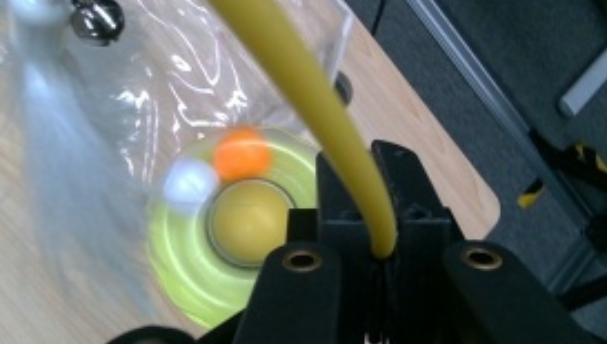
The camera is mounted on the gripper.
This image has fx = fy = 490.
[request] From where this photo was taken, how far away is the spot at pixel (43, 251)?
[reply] 42.9 cm
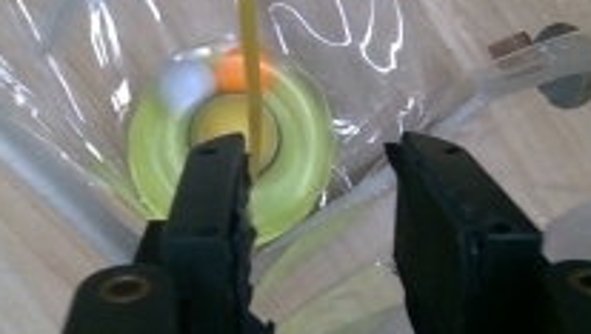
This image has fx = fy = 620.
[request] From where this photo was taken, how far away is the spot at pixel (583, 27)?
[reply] 36.3 cm
